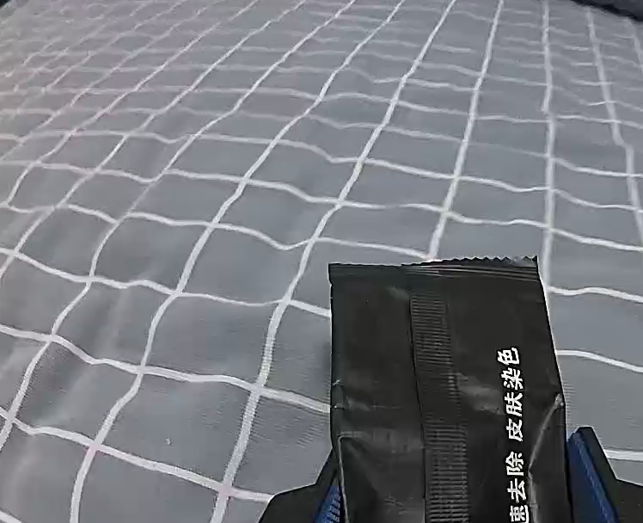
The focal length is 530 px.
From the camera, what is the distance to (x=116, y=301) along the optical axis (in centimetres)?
20.9

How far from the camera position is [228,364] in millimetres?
182

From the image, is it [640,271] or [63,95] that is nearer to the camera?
[640,271]

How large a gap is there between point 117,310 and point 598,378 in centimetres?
18.9

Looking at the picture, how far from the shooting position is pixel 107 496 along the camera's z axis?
0.149 meters

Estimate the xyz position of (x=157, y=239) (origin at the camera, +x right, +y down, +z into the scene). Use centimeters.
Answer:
(-7.5, -1.1, 23.2)

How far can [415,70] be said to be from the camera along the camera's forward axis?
0.367 meters

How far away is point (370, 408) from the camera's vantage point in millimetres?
114

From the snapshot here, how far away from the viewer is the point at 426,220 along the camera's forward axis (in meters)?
0.236

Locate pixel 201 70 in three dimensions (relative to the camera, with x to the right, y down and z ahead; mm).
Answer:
(-98, -144, 382)

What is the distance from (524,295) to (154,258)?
158 millimetres

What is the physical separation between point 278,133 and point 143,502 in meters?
0.211

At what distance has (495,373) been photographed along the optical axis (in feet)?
0.374

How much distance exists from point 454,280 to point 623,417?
0.290ft

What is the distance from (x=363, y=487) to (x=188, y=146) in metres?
0.236

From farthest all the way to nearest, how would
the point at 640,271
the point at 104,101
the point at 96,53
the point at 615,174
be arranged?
the point at 96,53
the point at 104,101
the point at 615,174
the point at 640,271

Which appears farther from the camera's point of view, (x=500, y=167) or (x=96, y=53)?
(x=96, y=53)

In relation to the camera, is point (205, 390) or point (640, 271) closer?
point (205, 390)

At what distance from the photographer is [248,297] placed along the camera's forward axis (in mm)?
203

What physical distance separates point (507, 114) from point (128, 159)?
23.3 cm

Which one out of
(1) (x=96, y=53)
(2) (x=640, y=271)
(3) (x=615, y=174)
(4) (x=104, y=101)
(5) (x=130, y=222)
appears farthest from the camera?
(1) (x=96, y=53)

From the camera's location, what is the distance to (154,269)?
219 mm

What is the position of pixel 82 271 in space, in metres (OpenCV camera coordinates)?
(-0.109, 0.002, 0.222)
